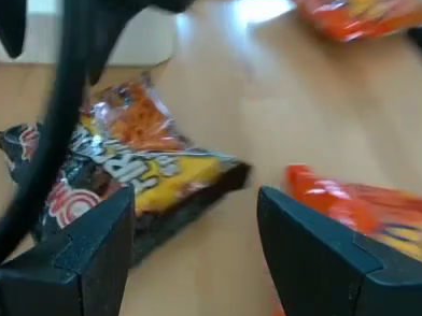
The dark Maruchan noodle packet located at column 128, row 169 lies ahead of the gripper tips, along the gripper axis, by 7.6 cm.
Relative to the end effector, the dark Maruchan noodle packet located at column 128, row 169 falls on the left.
